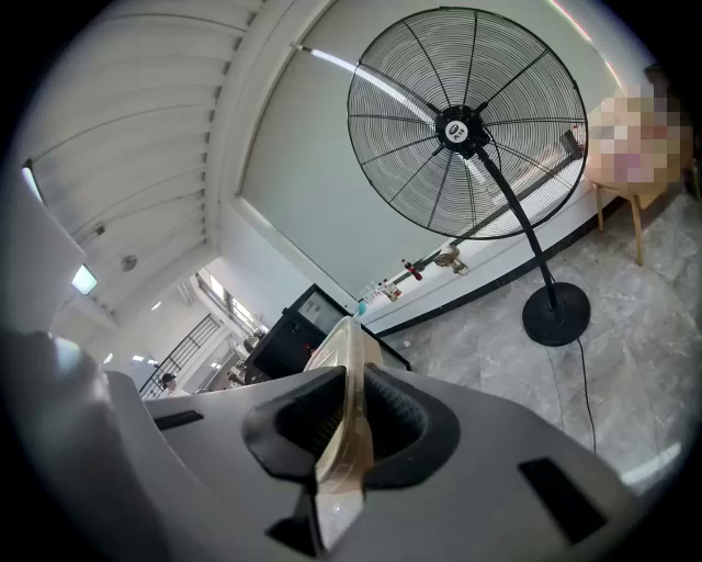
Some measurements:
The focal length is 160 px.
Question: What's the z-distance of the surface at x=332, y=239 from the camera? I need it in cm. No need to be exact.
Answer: Close to 184 cm.

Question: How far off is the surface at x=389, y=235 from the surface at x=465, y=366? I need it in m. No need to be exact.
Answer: I get 1.27 m.

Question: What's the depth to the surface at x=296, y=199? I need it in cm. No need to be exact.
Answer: 169 cm or so.

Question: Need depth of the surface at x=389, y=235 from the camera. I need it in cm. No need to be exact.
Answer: Estimated at 156 cm.

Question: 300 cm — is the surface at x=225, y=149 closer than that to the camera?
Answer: yes

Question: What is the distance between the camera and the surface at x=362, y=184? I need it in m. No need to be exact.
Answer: Roughly 1.37 m from the viewpoint.

